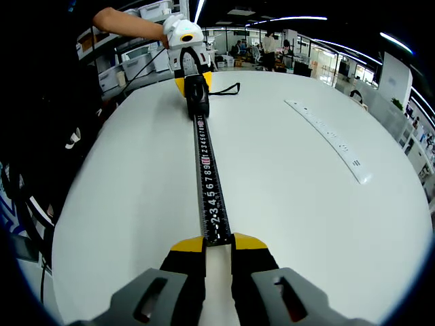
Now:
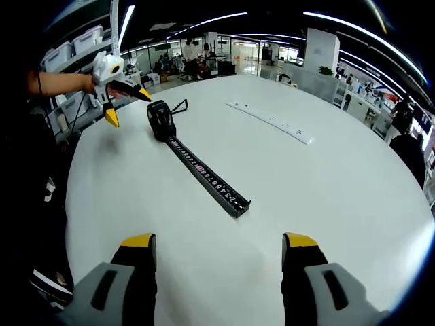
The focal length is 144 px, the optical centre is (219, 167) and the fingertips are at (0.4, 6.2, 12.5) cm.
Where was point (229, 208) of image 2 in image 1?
[203, 230]
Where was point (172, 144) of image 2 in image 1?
[197, 123]
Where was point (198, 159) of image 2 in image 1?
[212, 149]
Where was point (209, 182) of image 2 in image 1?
[202, 182]
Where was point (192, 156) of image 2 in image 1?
[208, 143]
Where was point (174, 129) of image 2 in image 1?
[206, 108]
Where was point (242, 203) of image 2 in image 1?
[223, 232]
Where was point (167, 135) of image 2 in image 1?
[197, 113]
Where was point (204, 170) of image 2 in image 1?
[208, 165]
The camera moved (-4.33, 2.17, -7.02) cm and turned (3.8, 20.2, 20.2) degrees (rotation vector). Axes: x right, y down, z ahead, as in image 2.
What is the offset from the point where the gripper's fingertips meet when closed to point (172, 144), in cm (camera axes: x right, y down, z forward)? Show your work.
In image 1: (197, 123)
Lens distortion: small
Corrected for the turn = (197, 123) rotated by (-3.8, -20.2, -20.2) degrees = (127, 149)
Disparity in x = 127 - 172 = -45 px
Pixels from centre = 127 - 219 = -92 px
Depth = (focal length * move right - pixels from centre * move ahead) / disparity = (144 * (-4.33) - (-92) * (-7.02)) / (-45) = (-623.52 - 645.84) / (-45) = -1269.36 / (-45) = 28.2 cm
Right of the camera: about -9.7 cm
Down from the camera: about -4.8 cm
From the fingertips = (right, down, depth) - fingertips = (-9.7, -4.8, 28.2) - (0.4, 6.2, 12.5) = (-10.1, -11.0, 15.7) cm
Between the fingers? no
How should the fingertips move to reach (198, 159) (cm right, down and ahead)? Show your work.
In image 1: (212, 149)
Lens distortion: small
Corrected for the turn = (212, 149) rotated by (-3.8, -20.2, -20.2) degrees = (154, 171)
Disparity in x = 154 - 198 = -44 px
Pixels from centre = 154 - 219 = -65 px
Depth = (focal length * move right - pixels from centre * move ahead) / disparity = (144 * (-4.33) - (-65) * (-7.02)) / (-44) = (-623.52 - 456.3) / (-44) = -1079.82 / (-44) = 24.5 cm
Right of the camera = (x - centre x) * depth / focal length = (198 - 219) * 24.5 / 144 = -3.6 cm
Down from the camera = (y - centre y) * depth / focal length = (159 - 167) * 24.5 / 144 = -1.4 cm
From the fingertips = (right, down, depth) - fingertips = (-3.6, -1.4, 24.5) - (0.4, 6.2, 12.5) = (-4.0, -7.6, 12.0) cm
Between the fingers? no
